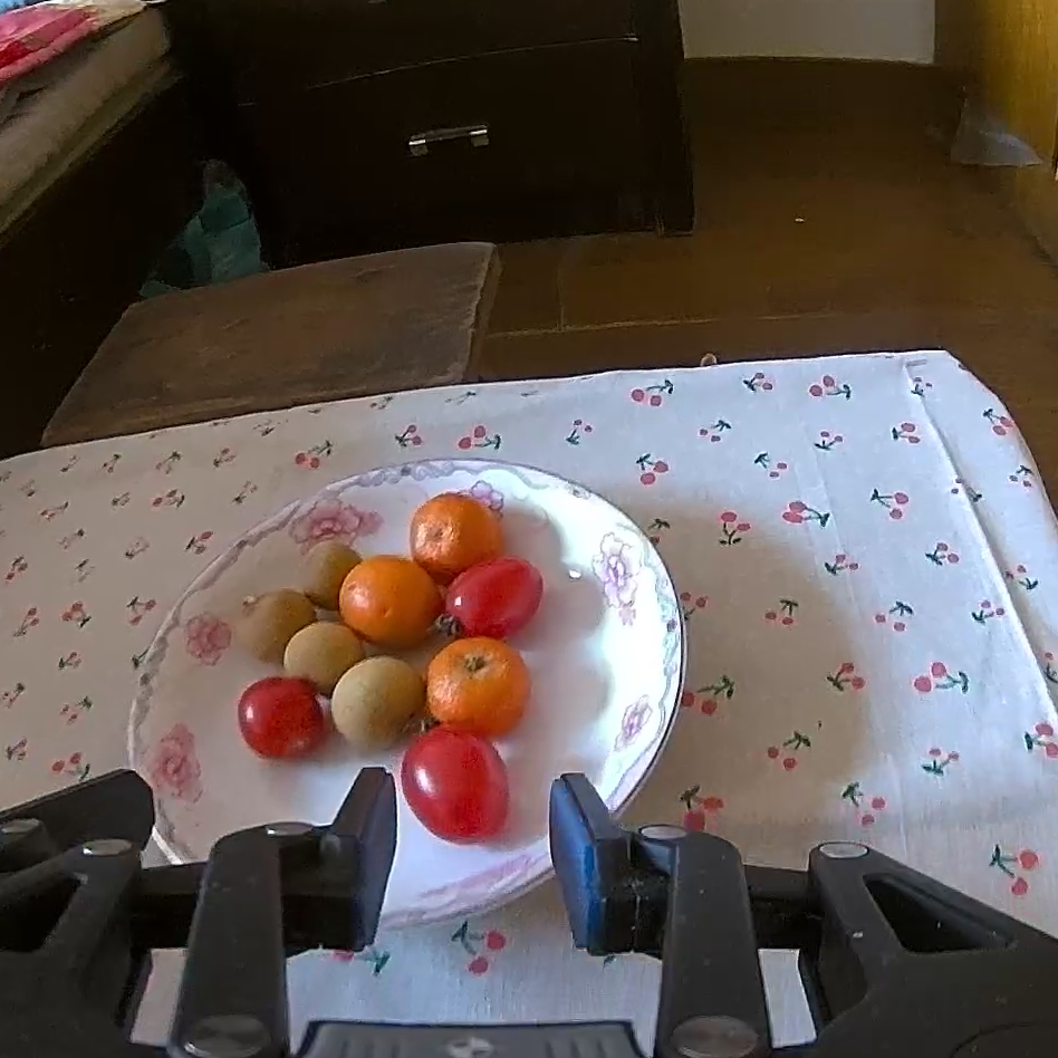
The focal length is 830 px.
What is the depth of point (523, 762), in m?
0.258
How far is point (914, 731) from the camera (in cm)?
23.6
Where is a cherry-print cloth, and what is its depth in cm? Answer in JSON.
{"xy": [904, 676], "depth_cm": 24.9}
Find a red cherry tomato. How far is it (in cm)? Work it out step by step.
Position in the image: (278, 711)
Edges: (268, 677), (292, 756)
Span in the image = √((292 − 268)² + (756 − 677)²) = 83 px
True span ≈ 2.7 cm
Depth = focal length × true span / span in the image = 830 × 2.7 / 83 = 27.0 cm
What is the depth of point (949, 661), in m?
0.247
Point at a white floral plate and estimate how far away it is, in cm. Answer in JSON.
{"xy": [600, 646], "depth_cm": 27.4}
